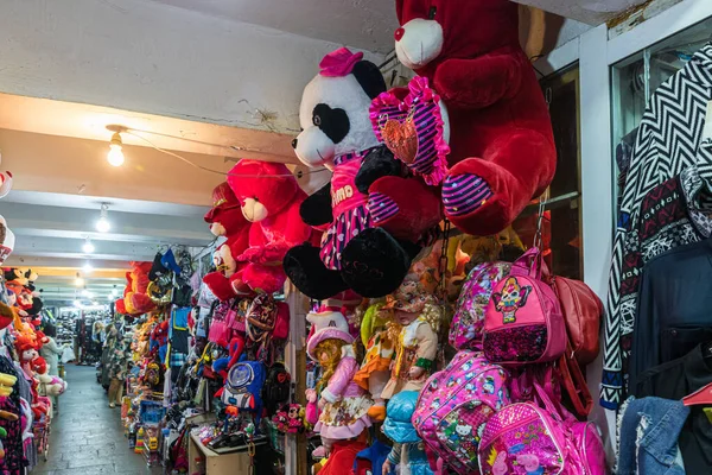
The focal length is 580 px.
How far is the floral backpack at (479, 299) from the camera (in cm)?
151.6
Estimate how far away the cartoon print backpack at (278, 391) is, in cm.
332.6
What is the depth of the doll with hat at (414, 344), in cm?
179.8
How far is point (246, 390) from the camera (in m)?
3.408
